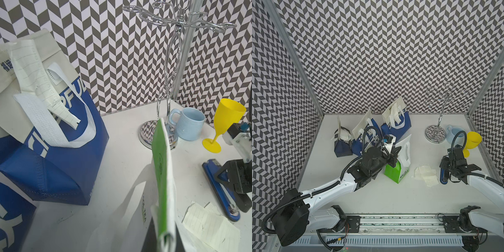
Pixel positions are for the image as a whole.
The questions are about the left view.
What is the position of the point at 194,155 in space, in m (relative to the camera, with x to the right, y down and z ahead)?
(0.243, 0.096, 0.452)

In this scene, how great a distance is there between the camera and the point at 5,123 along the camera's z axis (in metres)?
0.203

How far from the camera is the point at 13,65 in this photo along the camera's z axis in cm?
22.1

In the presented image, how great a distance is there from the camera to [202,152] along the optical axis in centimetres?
46.3

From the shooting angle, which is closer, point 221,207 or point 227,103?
point 221,207

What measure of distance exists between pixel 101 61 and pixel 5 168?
385 mm

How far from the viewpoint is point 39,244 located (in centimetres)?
28.0

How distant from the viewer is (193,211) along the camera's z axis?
1.011 ft

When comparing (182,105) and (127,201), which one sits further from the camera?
(182,105)

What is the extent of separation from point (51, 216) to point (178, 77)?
72.3cm

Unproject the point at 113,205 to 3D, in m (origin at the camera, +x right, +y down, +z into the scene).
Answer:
(-0.025, 0.174, 0.329)

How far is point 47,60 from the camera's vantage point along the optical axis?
0.911 ft

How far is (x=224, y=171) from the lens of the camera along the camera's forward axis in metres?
0.307

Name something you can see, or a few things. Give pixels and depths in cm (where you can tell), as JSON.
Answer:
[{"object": "blue stapler", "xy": [222, 189]}, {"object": "receipt", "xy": [28, 65], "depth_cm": 23.9}]

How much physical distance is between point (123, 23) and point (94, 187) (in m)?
0.473

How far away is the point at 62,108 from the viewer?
286mm

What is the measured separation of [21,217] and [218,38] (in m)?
0.773

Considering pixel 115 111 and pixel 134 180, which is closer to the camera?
pixel 134 180
